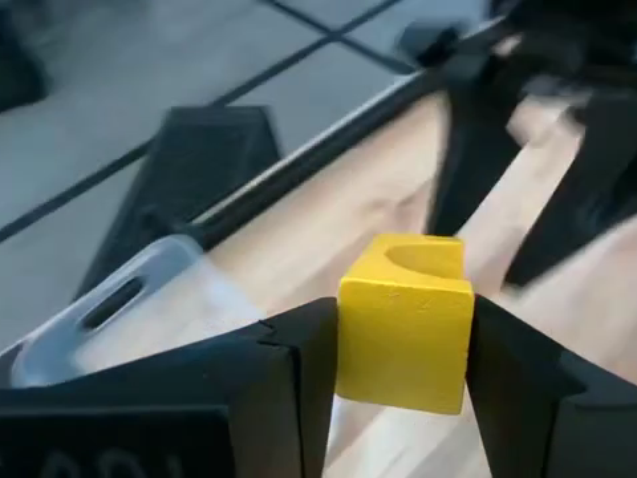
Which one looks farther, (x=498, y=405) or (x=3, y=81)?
(x=3, y=81)

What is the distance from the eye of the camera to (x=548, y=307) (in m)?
0.35

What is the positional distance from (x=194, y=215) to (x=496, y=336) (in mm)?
411

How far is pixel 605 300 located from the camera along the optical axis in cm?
34.2

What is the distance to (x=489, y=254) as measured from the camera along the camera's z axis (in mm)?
386

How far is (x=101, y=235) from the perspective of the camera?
5.509ft

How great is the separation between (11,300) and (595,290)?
1798 millimetres

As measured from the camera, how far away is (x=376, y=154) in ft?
1.58

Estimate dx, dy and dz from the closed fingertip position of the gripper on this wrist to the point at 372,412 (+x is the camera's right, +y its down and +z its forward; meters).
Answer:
(0.022, 0.112, 0.216)

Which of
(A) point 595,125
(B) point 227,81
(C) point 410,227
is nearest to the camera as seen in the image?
(A) point 595,125

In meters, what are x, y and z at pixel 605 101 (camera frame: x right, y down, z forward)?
(0.103, -0.050, 0.145)

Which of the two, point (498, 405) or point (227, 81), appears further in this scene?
point (227, 81)

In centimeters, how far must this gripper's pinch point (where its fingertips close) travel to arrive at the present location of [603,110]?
11.3

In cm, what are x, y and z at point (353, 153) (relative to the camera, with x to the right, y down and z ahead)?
(4.1, -9.7, 48.8)

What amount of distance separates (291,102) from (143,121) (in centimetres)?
68.6

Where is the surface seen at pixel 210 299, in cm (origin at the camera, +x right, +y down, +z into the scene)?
(-9.9, 5.6, 40.6)

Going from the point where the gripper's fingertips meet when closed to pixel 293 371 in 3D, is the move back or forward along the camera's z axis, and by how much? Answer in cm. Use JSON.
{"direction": "back", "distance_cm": 4.1}

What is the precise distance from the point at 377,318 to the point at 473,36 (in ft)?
0.57

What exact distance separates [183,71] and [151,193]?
1.60m

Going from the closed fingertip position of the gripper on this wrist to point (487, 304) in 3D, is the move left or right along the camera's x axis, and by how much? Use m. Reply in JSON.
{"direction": "right", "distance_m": 0.018}

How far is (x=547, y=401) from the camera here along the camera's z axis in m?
0.06

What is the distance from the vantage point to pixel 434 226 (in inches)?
7.88

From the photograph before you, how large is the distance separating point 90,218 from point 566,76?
1855mm

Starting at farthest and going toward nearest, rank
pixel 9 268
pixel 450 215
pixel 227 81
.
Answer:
1. pixel 227 81
2. pixel 9 268
3. pixel 450 215

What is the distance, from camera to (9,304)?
156.7cm

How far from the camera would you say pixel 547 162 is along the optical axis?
43.8 cm

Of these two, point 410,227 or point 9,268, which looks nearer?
point 410,227
